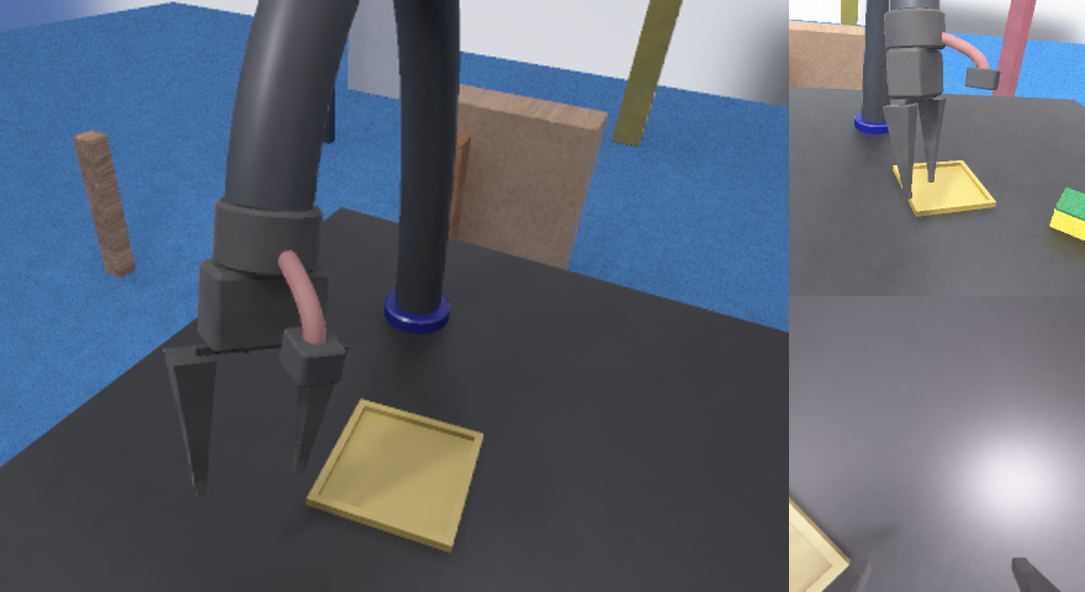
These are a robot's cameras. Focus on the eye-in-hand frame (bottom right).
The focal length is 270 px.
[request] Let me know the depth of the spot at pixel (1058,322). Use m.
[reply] 0.276 meters
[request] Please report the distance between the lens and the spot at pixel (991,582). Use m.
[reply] 0.234 meters
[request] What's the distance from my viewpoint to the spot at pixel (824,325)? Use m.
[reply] 0.227 meters
